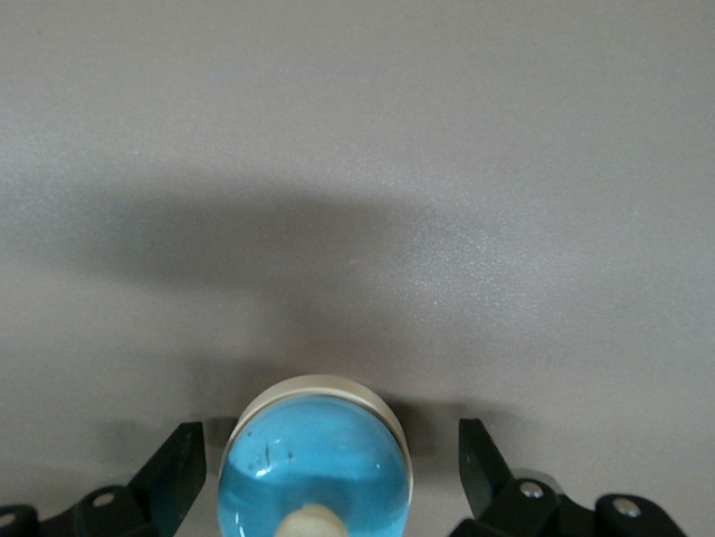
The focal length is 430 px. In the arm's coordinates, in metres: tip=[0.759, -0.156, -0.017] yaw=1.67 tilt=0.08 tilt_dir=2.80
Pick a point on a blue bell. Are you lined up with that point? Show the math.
Blue bell: at (314, 471)
Going straight down, the gripper lands at: (331, 427)
Error right in the image ≈ -0.003 m
Error up in the image ≈ 0.006 m (measured in the arm's xy plane; from this camera angle, the point appears below the landing spot)
Image right, in the arm's axes = (cos(yaw), sin(yaw)) = (cos(1.67), sin(1.67)) = (-0.099, 0.995)
Image up, in the arm's axes = (-sin(yaw), cos(yaw)) = (-0.995, -0.099)
Move = error right * image right + error up * image up = -0.003 * (-0.099, 0.995) + 0.006 * (-0.995, -0.099) = (-0.006, -0.004) m
New position = tip + move = (0.759, -0.156) + (-0.006, -0.004) = (0.753, -0.160) m
Distance to move = sqrt((-0.006)^2 + (-0.004)^2) = 0.007 m
Lined up (within 0.02 m)? 0.007 < 0.02, so yes
